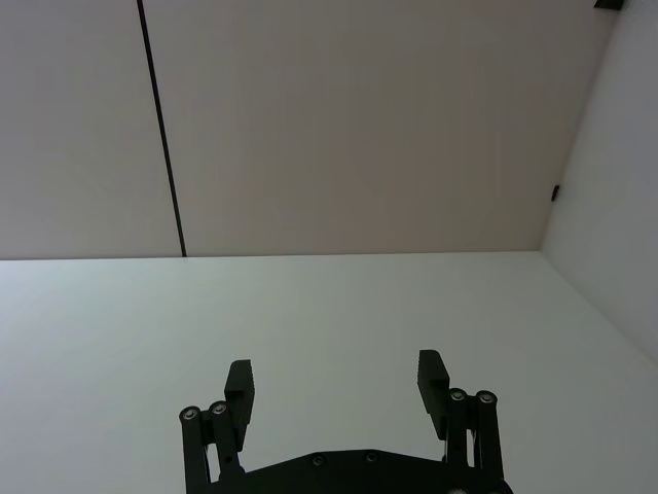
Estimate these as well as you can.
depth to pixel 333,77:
366 millimeters.
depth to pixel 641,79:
338 millimeters.
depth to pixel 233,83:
365 millimeters.
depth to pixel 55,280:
418 millimeters.
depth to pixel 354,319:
384 millimeters.
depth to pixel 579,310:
400 millimeters.
